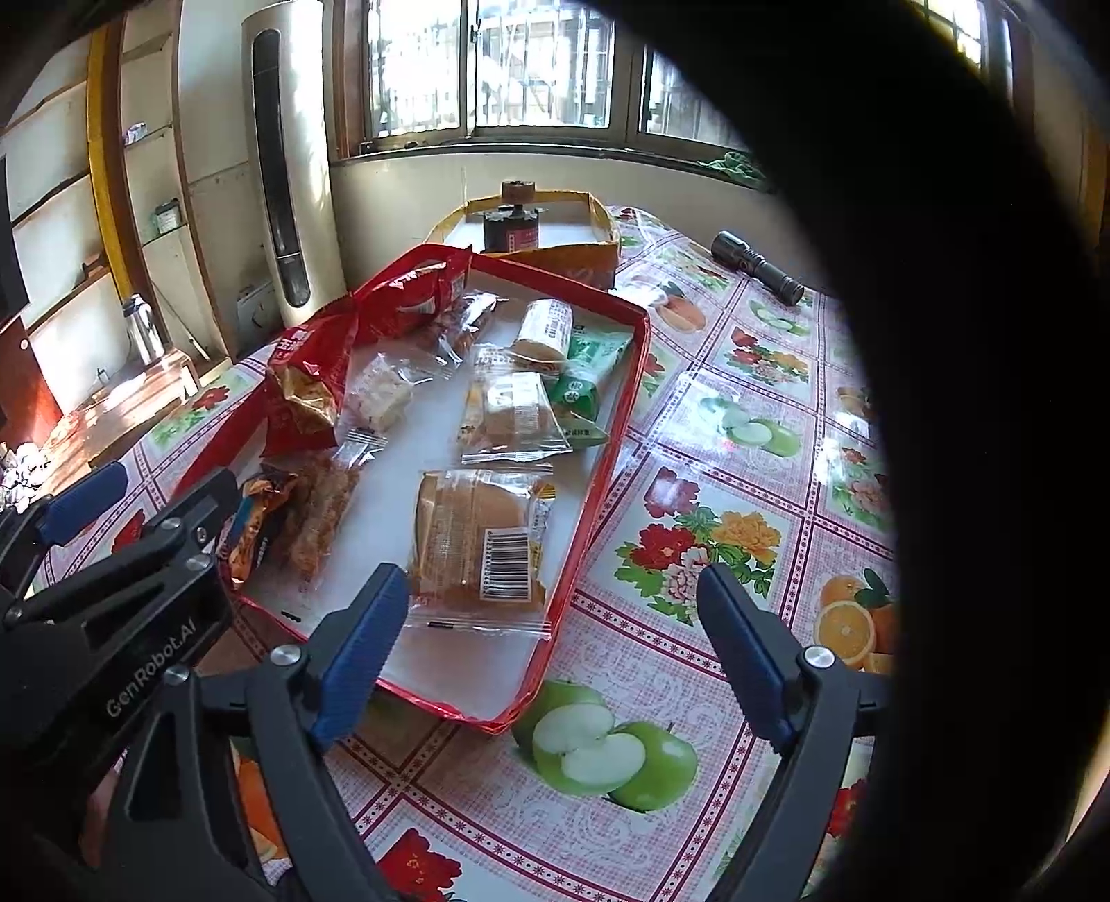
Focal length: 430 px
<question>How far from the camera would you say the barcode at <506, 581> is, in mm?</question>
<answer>About 155 millimetres from the camera.</answer>
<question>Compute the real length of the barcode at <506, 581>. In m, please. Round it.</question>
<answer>It's about 0.03 metres long.</answer>
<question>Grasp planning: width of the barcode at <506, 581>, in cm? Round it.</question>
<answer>2 centimetres, roughly.</answer>
